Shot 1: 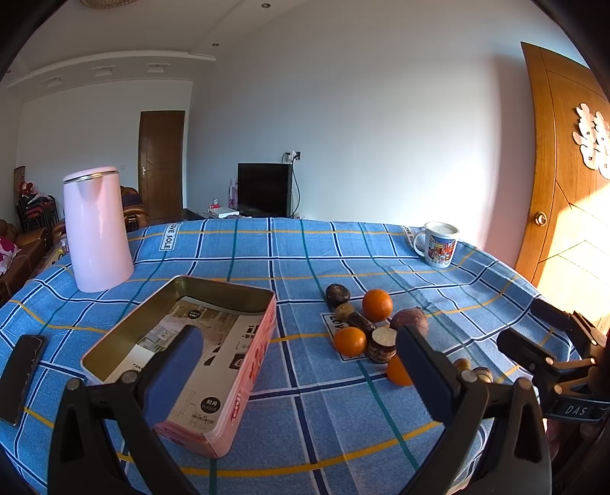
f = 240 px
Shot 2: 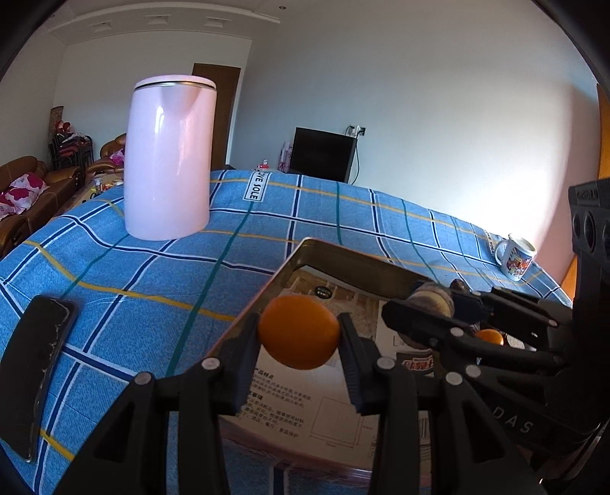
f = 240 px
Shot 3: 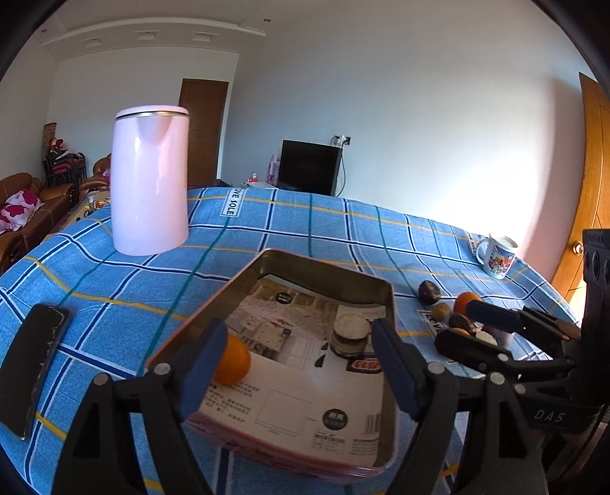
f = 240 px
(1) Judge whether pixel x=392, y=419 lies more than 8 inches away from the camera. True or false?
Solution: False.
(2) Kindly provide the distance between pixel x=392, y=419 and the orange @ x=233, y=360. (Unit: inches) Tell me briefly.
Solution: Looks like 4.5 inches.
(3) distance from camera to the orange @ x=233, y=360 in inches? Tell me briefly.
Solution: 5.7 inches from the camera.
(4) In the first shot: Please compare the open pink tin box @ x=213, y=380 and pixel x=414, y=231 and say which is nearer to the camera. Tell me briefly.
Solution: Looks like the open pink tin box @ x=213, y=380.
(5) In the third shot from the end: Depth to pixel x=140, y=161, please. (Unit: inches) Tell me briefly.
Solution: 125.8 inches, roughly.
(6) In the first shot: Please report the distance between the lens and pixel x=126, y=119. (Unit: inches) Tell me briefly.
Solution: 104.1 inches from the camera.
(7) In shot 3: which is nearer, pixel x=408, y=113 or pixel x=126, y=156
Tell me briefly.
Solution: Pixel x=126, y=156 is nearer.
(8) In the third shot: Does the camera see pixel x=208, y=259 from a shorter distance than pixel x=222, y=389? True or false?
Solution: False.
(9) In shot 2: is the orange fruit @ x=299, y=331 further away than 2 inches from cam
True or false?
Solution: True.
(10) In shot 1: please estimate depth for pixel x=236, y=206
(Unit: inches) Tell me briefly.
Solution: I'd estimate 95.4 inches.
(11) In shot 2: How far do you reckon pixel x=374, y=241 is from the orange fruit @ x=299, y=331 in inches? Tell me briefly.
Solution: Best guess: 12.9 inches.
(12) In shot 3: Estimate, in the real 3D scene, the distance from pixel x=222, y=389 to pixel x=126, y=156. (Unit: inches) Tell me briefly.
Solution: That's roughly 11.9 inches.
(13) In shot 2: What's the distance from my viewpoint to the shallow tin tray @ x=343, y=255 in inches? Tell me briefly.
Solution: That's 9.5 inches.
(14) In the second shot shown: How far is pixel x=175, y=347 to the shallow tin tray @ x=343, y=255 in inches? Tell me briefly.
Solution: My estimate is 7.1 inches.
